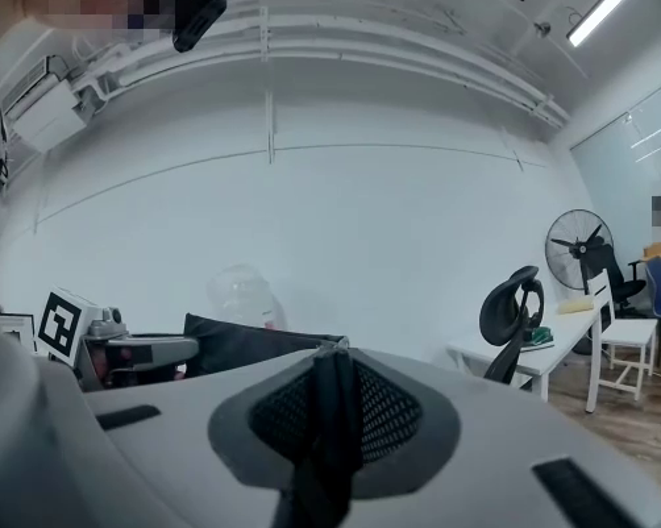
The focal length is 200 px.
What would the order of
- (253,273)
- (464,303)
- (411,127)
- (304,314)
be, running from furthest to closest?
(411,127), (464,303), (304,314), (253,273)

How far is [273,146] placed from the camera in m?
1.179

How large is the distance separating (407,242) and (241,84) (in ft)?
6.063

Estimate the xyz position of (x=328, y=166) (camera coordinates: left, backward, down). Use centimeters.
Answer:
(1.6, -120.6, -63.2)

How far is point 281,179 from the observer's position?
1151 millimetres

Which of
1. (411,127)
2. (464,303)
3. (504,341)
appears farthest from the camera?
(411,127)

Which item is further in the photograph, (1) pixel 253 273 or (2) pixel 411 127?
(2) pixel 411 127

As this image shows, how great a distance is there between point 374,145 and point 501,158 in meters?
1.461

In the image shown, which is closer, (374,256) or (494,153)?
(374,256)

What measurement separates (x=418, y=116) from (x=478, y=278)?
1.467 m

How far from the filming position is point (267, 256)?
3.492 feet

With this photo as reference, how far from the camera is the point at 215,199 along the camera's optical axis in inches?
42.51

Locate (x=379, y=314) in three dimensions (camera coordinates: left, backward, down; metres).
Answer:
(-0.277, -1.086, 0.284)

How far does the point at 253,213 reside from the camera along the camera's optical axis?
1.094 m

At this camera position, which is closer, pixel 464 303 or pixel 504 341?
pixel 504 341

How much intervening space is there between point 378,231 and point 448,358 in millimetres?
932

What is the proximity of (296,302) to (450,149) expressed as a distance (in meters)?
1.725

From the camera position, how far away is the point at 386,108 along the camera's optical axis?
1388 mm

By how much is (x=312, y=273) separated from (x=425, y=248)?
28.86 inches

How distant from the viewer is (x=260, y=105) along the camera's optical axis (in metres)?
1.229

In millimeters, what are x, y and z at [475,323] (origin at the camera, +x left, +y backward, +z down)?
(-992, -1150, 416)

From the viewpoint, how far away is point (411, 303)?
111.8 cm

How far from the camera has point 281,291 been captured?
1042 millimetres
